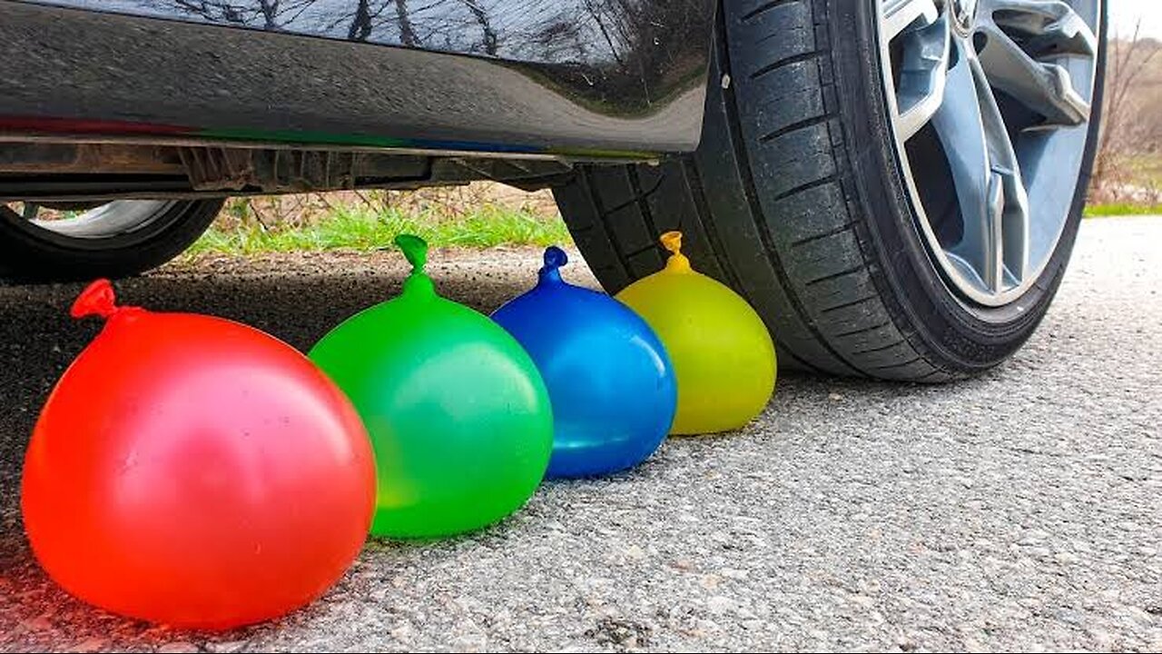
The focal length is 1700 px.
Before I go further, how long is the green water balloon seen at (x=442, y=408)? Give it in inches.
5.6

Is the wheel spoke seen at (x=983, y=176) or is the yellow water balloon seen at (x=705, y=343) the farther one from the camera?
wheel spoke

The blue water balloon seen at (x=593, y=372) length? Give it in inches.
4.9

